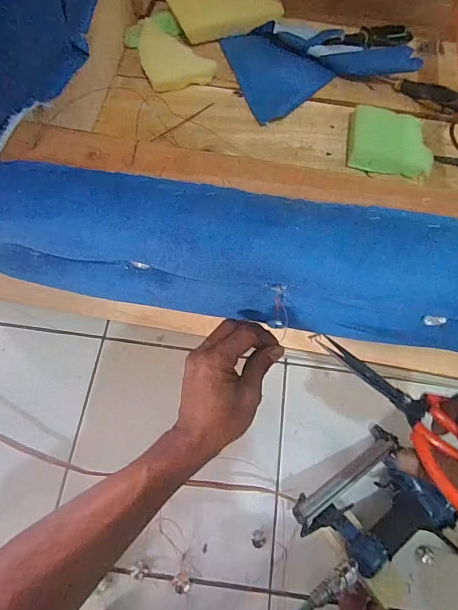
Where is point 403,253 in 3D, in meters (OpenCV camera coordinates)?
(0.161, -0.049, 0.358)

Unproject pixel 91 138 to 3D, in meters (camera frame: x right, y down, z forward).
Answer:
(-0.125, -0.154, 0.350)

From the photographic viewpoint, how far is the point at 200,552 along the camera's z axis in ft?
1.794

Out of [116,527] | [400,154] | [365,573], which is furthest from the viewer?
[400,154]

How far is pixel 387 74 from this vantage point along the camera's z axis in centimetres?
59.0

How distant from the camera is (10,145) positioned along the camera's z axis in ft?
1.135

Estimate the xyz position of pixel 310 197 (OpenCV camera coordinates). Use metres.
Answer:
(0.072, -0.096, 0.340)

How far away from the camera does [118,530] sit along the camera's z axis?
330mm

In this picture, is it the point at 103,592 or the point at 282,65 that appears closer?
the point at 103,592

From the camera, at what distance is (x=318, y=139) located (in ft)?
1.807

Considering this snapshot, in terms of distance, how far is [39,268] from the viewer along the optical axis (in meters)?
0.414

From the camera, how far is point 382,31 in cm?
62.3

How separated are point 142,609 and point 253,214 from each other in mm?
501

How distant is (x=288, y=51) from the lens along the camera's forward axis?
58.8 cm

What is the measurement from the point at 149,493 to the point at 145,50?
0.585 meters

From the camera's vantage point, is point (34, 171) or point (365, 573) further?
point (365, 573)

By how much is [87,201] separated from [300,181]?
0.196 meters

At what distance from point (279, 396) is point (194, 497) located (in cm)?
18.6

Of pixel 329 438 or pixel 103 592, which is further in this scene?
pixel 329 438

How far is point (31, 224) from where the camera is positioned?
1.215 ft

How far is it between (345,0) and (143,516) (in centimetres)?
80.8

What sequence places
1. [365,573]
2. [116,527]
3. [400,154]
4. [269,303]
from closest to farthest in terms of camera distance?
[116,527], [269,303], [365,573], [400,154]

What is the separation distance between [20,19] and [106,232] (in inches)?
7.84
